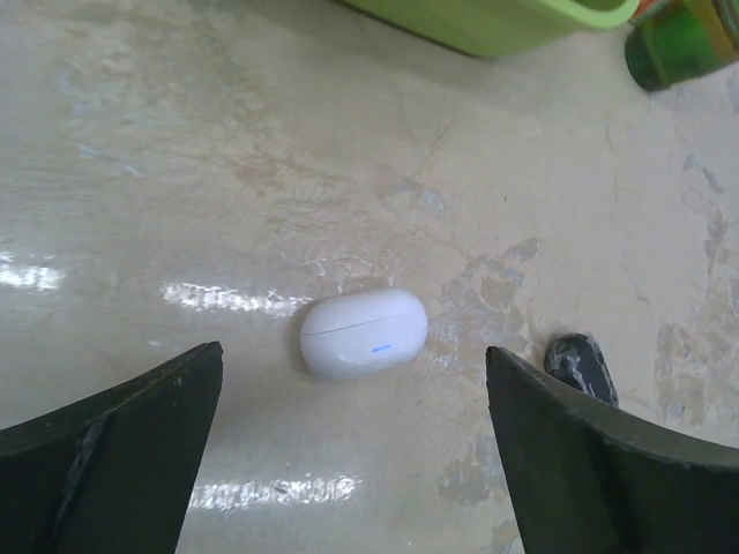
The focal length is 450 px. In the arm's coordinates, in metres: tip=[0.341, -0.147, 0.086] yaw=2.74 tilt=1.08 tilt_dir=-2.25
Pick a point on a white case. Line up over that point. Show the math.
White case: pixel (364, 332)
Where the gripper would land: (285, 356)
Error right in the image ≈ 0.029 m
Error up in the image ≈ 0.010 m
Image right, in the arm's axes = (cos(yaw), sin(yaw)) = (cos(2.74), sin(2.74)) = (-0.920, 0.391)
Image up, in the arm's axes = (-sin(yaw), cos(yaw)) = (-0.391, -0.920)
Move = error right × image right + error up × image up = 0.029 × (-0.920, 0.391) + 0.010 × (-0.391, -0.920) = (-0.031, 0.002) m
Goal = tip + move = (0.341, -0.147) + (-0.031, 0.002) = (0.310, -0.145) m
Length of the move = √((-0.031)² + 0.002²) = 0.031 m
Already lined up (within 0.02 m)? 0.031 ≥ 0.02, so no
